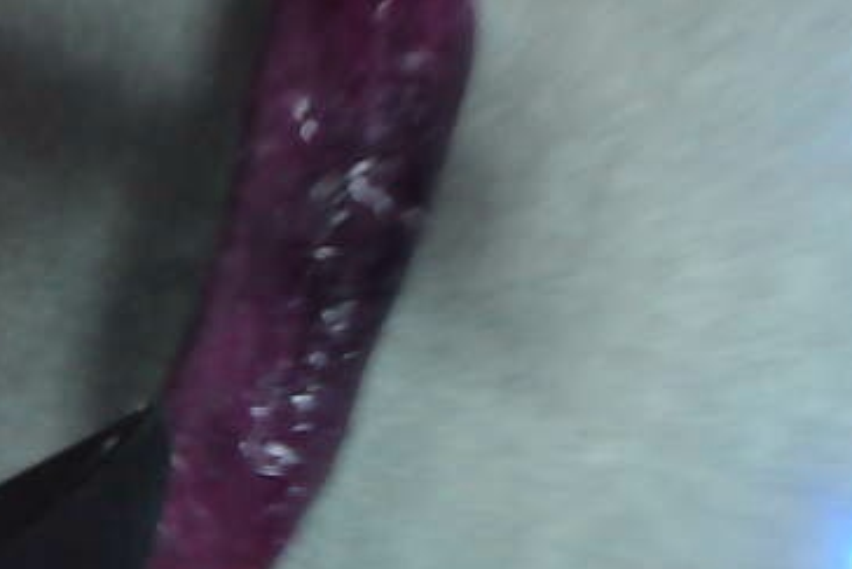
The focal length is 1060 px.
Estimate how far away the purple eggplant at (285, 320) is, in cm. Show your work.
Actual size ≈ 2.9 cm
Endpoints: (204, 298), (373, 345)
Size in pixels = sqrt((373 - 204)^2 + (345 - 298)^2) = 175 px
Distance = focal length * actual size / size in pixels = 1060 * 2.9 / 175 = 17.6 cm
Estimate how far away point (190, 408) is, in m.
0.172
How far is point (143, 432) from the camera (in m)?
0.121
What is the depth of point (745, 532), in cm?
22.4
